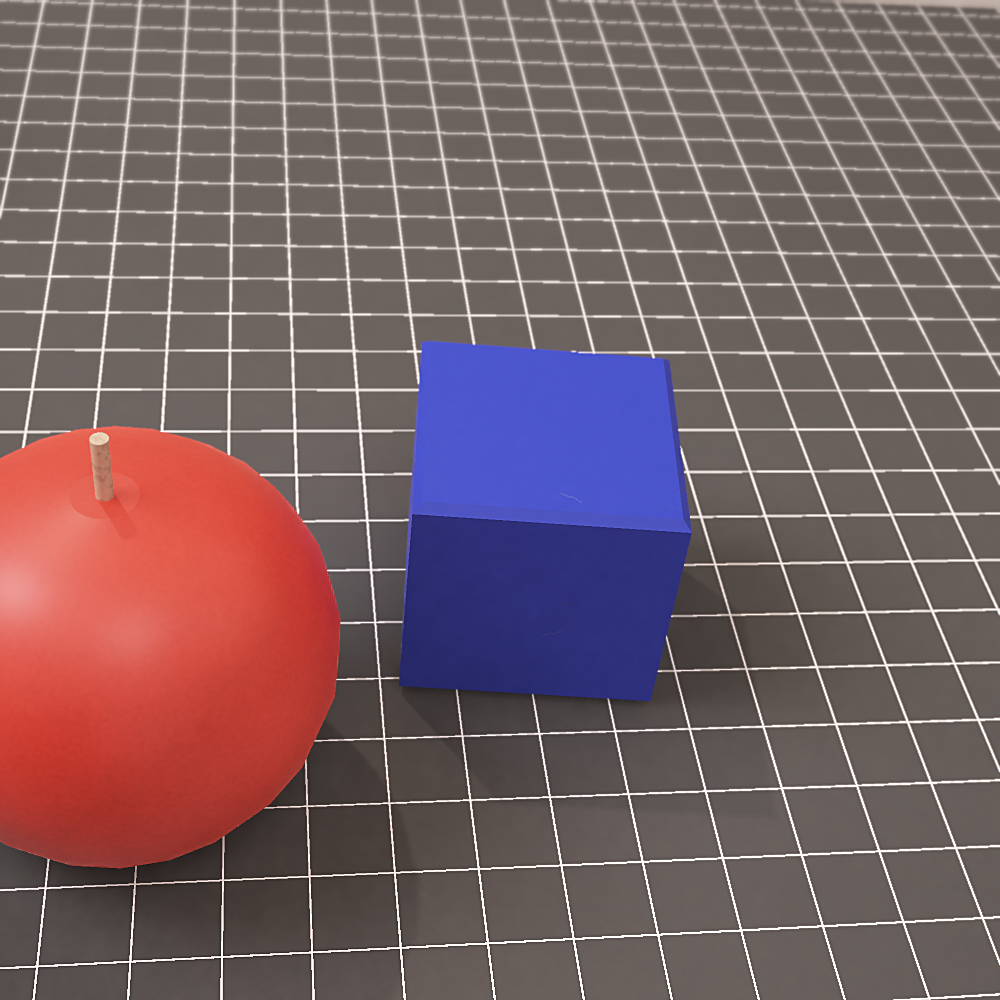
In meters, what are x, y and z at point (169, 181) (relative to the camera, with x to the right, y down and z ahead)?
(-0.080, -0.077, 0.383)

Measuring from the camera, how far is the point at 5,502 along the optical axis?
0.706ft

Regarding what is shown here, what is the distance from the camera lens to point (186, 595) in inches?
8.25

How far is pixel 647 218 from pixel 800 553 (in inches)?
4.61

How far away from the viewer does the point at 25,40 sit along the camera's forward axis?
0.426m

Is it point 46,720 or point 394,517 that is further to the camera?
point 394,517

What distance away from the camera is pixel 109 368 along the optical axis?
329mm

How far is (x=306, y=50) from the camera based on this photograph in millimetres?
437

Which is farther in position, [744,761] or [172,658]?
[744,761]

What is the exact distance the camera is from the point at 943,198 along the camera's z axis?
411 millimetres

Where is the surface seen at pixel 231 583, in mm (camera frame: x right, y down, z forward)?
(-36, 11, 213)

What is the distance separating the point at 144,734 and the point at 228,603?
2.0 cm

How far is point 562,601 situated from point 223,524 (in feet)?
0.210

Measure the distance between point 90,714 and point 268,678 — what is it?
0.080ft

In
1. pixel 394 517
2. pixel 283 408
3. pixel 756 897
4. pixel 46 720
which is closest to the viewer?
pixel 46 720

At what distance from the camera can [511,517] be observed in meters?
0.246

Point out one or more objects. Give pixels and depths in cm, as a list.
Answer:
- cube (542, 522): 24.6 cm

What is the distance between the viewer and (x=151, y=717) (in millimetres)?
206
